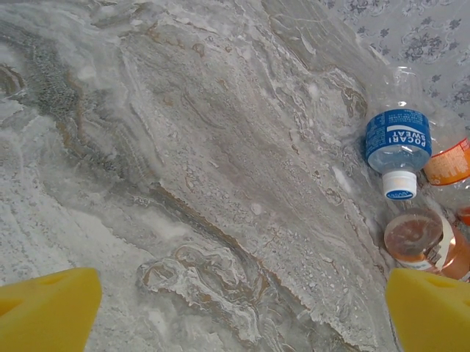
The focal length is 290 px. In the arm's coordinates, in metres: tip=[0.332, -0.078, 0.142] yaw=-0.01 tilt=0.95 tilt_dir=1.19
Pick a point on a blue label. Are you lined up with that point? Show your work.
Blue label: at (400, 126)
Spot straight below the gripper: (159, 293)
Gap right in the picture ≈ 0.215 m
Gap up in the picture ≈ 0.161 m
Picture right, in the arm's axes = (cos(yaw), sin(yaw)) = (cos(-0.01), sin(-0.01)) = (1.000, -0.010)
Picture up, in the arm's axes = (-sin(yaw), cos(yaw)) = (0.010, 1.000)
Move = gap right × picture right + gap up × picture up = 0.215 × (1.000, -0.010) + 0.161 × (0.010, 1.000) = (0.217, 0.159) m
Goal = tip + move = (0.332, -0.078) + (0.217, 0.159) = (0.549, 0.081) m
Length of the move = √(0.217² + 0.159²) = 0.269 m
Lined up (within 0.02 m)? 0.269 ≥ 0.02, so no
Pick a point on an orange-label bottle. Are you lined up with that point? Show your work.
Orange-label bottle: at (448, 168)
Spot straight below the gripper: (159, 293)
Gap right in the picture ≈ 0.315 m
Gap up in the picture ≈ 0.141 m
Picture right, in the arm's axes = (cos(yaw), sin(yaw)) = (cos(-0.01), sin(-0.01)) = (1.000, -0.010)
Picture up, in the arm's axes = (-sin(yaw), cos(yaw)) = (0.010, 1.000)
Move = gap right × picture right + gap up × picture up = 0.315 × (1.000, -0.010) + 0.141 × (0.010, 1.000) = (0.316, 0.138) m
Goal = tip + move = (0.332, -0.078) + (0.316, 0.138) = (0.648, 0.060) m
Length of the move = √(0.316² + 0.138²) = 0.345 m
Lined up (within 0.02 m)? 0.345 ≥ 0.02, so no
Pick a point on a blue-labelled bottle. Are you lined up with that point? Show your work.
Blue-labelled bottle: at (399, 143)
Spot straight below the gripper: (159, 293)
Gap right in the picture ≈ 0.212 m
Gap up in the picture ≈ 0.142 m
Picture right, in the arm's axes = (cos(yaw), sin(yaw)) = (cos(-0.01), sin(-0.01)) = (1.000, -0.010)
Picture up, in the arm's axes = (-sin(yaw), cos(yaw)) = (0.010, 1.000)
Move = gap right × picture right + gap up × picture up = 0.212 × (1.000, -0.010) + 0.142 × (0.010, 1.000) = (0.213, 0.140) m
Goal = tip + move = (0.332, -0.078) + (0.213, 0.140) = (0.545, 0.062) m
Length of the move = √(0.213² + 0.140²) = 0.255 m
Lined up (within 0.02 m)? 0.255 ≥ 0.02, so no
